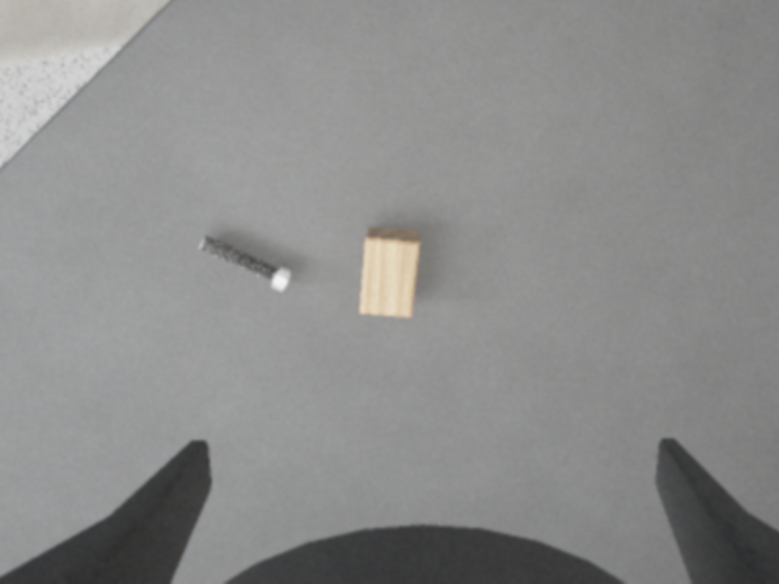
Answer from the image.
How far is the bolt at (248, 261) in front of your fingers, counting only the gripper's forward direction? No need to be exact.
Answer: 0.16 m.
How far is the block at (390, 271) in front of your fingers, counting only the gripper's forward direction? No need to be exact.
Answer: 0.15 m.
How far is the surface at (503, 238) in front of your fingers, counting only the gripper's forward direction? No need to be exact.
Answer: 0.17 m.
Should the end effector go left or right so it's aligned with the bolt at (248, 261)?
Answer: Left.
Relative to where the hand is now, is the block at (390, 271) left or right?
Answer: Left.
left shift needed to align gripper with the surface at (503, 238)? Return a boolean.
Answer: False
